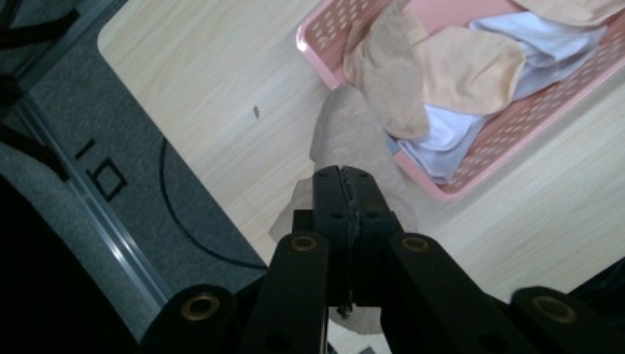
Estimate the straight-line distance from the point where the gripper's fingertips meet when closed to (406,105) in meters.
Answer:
0.253

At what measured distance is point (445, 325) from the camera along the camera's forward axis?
5.0cm

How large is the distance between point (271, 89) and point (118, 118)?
0.940 meters

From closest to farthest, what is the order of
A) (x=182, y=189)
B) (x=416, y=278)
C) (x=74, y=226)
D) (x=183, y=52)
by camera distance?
(x=416, y=278)
(x=183, y=52)
(x=182, y=189)
(x=74, y=226)

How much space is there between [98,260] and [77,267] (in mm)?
71

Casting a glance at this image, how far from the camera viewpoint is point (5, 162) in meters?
1.170

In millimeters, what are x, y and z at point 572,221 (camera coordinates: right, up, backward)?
(282, -48, -344)

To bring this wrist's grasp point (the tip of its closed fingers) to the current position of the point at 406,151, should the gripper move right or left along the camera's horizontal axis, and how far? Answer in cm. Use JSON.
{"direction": "right", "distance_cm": 8.6}

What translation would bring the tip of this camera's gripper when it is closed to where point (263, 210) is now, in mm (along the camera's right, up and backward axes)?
(-70, -33, -279)

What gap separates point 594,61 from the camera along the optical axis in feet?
0.962

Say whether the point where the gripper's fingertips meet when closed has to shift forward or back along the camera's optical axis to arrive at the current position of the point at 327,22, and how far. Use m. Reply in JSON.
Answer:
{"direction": "forward", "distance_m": 0.199}

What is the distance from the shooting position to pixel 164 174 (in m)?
1.074

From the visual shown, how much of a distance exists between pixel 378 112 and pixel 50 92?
129.7cm

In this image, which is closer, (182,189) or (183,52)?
(183,52)

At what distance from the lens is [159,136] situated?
106.7 cm

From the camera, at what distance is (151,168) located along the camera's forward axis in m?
1.080

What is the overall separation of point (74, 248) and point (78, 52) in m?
0.691

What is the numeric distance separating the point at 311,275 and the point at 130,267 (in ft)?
4.145

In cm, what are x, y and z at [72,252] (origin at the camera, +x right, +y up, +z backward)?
(-86.4, -27.3, -114.3)

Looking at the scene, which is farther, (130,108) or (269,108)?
(130,108)

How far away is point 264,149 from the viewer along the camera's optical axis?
38.8 cm

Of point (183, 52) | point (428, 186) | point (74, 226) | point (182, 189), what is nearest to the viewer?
point (428, 186)

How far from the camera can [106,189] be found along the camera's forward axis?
3.637 ft

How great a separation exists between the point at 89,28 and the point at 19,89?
348mm

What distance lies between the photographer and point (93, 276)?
1137 mm

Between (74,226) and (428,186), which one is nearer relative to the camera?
(428,186)

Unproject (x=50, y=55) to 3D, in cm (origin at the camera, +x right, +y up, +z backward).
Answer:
(-91.8, 42.8, -111.3)
